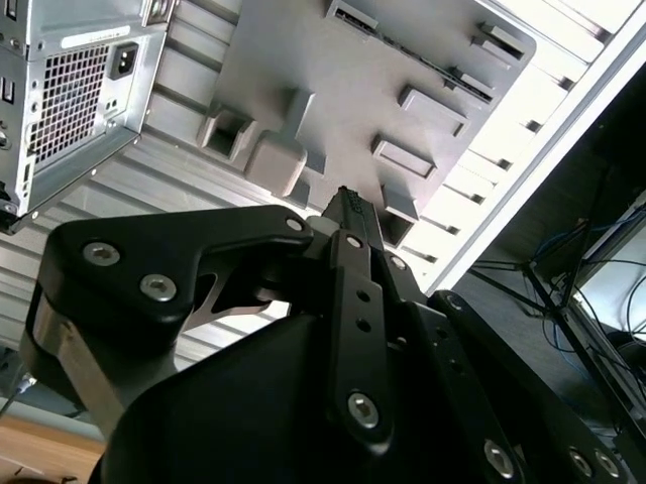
Q: How far is pixel (83,138) from where the picture was taken? Roughly is fine.
A: About 0.29 meters from the camera.
Q: In three-dimensional space, how far apart are pixel (277,57) and pixel (82,71)? Roughly is fine.
A: Estimated: 0.14 meters.
Q: How far does pixel (168,248) lie from the point of view of this shot? Roughly is fine.
A: Its depth is about 0.09 meters.
Q: Which of these two is further from the camera: pixel (74,362), pixel (82,71)?
A: Pixel (82,71) is further away.
Q: In this image, is pixel (442,303) over 0.2 meters away from the camera?
A: No.
Q: Could you estimate how far pixel (227,253) is from the camera? Roughly is fine.
A: Pixel (227,253) sits about 0.10 meters away.
